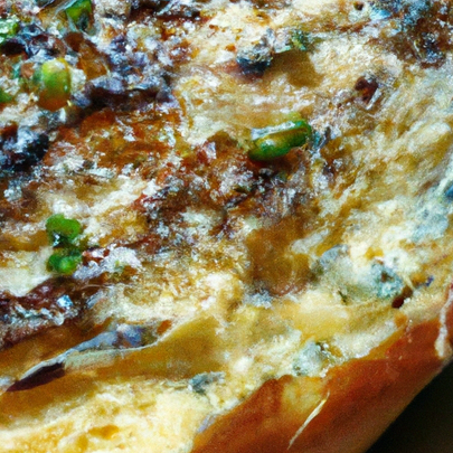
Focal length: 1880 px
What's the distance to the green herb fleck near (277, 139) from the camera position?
about 359 millimeters
